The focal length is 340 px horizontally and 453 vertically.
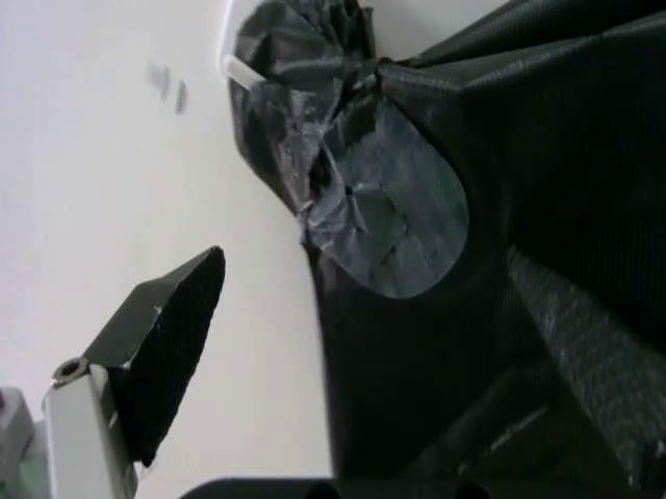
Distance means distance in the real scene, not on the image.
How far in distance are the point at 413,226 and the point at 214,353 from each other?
211mm

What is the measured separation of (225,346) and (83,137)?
0.510 ft

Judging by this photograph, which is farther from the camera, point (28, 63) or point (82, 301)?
point (82, 301)

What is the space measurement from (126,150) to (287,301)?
0.453 feet

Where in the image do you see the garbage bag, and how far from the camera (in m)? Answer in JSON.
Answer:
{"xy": [390, 224], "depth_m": 0.125}

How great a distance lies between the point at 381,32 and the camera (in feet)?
0.491

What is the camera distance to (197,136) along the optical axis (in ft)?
0.689

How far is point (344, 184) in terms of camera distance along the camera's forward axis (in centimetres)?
12.4

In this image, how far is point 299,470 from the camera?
0.291 meters

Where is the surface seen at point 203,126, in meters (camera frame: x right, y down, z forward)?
(-0.076, -0.057, 0.206)

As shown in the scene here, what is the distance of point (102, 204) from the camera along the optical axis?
265mm

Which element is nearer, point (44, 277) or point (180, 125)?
point (180, 125)

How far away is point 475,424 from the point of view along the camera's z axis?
15.5 cm

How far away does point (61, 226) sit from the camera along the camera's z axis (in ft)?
0.964

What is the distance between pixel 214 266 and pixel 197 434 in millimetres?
272

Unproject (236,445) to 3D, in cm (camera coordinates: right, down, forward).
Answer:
(-8.5, 13.5, 31.4)

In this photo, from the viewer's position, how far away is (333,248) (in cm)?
13.6

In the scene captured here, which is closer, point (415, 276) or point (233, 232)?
point (415, 276)
